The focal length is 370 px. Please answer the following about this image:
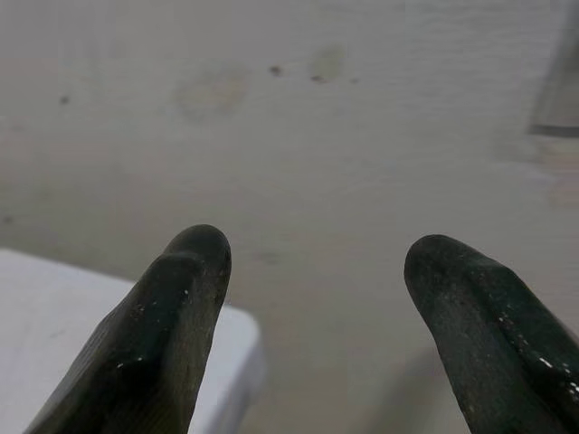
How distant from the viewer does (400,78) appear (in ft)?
0.87

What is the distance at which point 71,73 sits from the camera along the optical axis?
0.37 meters

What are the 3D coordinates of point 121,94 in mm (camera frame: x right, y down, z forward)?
(-165, -119, 358)

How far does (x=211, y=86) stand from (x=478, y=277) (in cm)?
29.8

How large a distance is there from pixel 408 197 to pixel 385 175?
2.6 centimetres

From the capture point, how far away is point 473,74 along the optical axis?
249 millimetres

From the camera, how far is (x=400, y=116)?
27.8 centimetres

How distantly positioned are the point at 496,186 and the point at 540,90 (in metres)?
0.07

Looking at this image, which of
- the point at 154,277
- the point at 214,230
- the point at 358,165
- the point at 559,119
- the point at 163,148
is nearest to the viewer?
the point at 154,277

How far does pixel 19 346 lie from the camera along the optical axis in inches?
10.24

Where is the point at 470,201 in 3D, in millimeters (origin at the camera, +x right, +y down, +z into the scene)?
(140, -13, 289)

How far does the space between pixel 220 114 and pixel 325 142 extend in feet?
0.33

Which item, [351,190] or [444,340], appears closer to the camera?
[444,340]

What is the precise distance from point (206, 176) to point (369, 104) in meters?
0.17

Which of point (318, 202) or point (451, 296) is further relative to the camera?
point (318, 202)

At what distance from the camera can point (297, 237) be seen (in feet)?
1.20

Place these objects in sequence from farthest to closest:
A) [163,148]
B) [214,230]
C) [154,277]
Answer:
[163,148] → [214,230] → [154,277]

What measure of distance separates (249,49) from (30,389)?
11.02 inches

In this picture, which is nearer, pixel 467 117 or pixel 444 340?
pixel 444 340

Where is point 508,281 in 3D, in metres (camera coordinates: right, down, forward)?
(0.041, 0.012, 0.070)

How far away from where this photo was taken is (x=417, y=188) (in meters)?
0.30

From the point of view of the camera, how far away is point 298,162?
327mm

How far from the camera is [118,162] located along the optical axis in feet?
1.31
